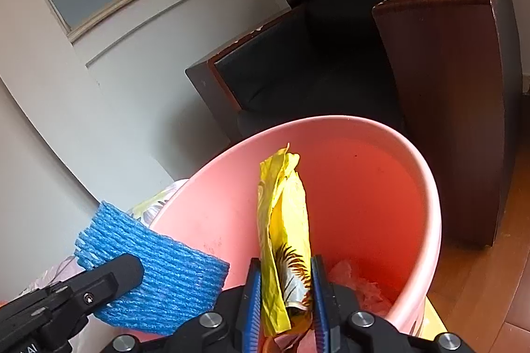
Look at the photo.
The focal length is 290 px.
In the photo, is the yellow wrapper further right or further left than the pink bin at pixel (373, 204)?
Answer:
left
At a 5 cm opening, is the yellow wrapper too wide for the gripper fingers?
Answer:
no
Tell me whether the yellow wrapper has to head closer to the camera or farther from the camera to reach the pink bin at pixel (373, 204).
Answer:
farther
